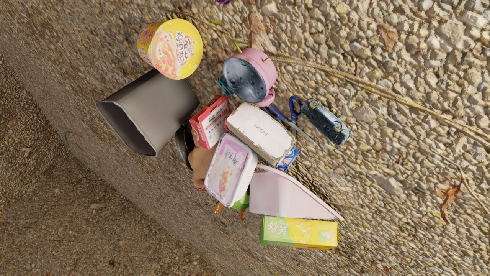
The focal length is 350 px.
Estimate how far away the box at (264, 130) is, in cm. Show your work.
Edges: (233, 110), (287, 154)
Real size parallel to the image plane ≈ 17.1 cm
Size in pixels = √((287 - 233)² + (154 - 110)²) = 70 px
Depth = focal length · real size / size in pixels = 350 · 17.1 / 70 = 85.5 cm
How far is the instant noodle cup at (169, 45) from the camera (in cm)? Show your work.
Edges: (137, 49), (203, 49)
Real size parallel to the image plane ≈ 15.9 cm
Size in pixels = 203 - 137 = 66 px
Depth = focal length · real size / size in pixels = 350 · 15.9 / 66 = 84.3 cm
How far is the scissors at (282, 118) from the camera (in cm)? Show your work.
Edges: (261, 107), (317, 145)
Real size parallel to the image plane ≈ 16.0 cm
Size in pixels = √((317 - 261)² + (145 - 107)²) = 68 px
Depth = focal length · real size / size in pixels = 350 · 16.0 / 68 = 82.4 cm
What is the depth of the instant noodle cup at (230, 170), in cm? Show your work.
Edges: (242, 142), (219, 201)
Real size parallel to the image plane ≈ 17.2 cm
Size in pixels = √((242 - 219)² + (201 - 142)²) = 63 px
Depth = focal length · real size / size in pixels = 350 · 17.2 / 63 = 95.6 cm
